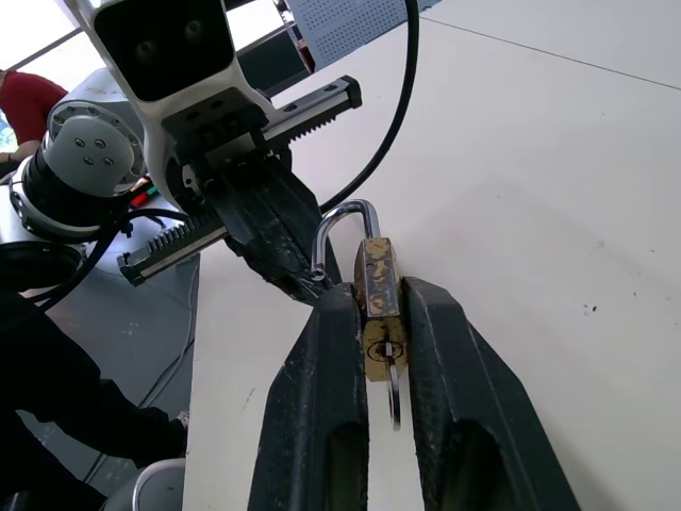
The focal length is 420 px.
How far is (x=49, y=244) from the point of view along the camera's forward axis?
0.877ft

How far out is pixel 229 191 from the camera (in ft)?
0.502

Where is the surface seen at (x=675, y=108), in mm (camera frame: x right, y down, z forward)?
(208, -91, 253)

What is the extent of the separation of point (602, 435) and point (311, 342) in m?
0.144

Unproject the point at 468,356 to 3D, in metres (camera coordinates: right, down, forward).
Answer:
(0.022, 0.016, 0.068)

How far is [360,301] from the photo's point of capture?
3.49 inches

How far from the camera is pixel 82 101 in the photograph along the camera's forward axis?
218mm

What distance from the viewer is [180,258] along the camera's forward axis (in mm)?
165

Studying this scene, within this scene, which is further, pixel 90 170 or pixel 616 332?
pixel 90 170

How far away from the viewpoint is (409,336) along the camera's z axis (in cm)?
8.4

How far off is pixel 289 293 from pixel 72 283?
229 mm

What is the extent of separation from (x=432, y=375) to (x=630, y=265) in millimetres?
178

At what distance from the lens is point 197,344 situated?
0.995 feet

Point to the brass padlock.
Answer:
(378,278)

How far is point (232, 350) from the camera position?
284mm

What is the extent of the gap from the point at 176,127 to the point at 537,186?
0.213 m

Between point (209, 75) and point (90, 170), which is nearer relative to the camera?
point (209, 75)
